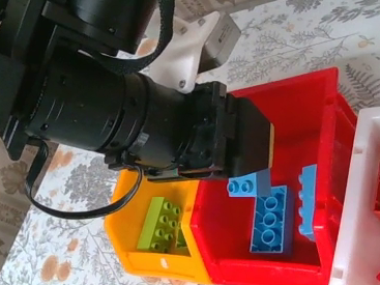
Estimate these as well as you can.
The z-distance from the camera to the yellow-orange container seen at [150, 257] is 41 cm.
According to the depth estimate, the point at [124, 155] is 25 cm from the camera.
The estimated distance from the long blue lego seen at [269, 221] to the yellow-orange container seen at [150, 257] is 13 cm.
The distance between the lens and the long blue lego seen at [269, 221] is 37 cm.
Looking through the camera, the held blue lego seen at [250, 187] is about 33 cm away.
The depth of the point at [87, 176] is 64 cm.
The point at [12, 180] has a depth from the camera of 76 cm.
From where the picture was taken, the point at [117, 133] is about 24 cm away.
